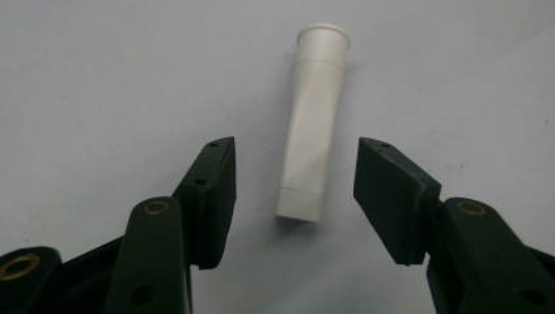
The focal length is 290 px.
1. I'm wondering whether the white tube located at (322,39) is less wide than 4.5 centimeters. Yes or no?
yes
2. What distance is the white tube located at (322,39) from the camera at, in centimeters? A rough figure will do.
13 centimeters.
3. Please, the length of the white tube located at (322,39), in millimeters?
Roughly 88 millimeters.
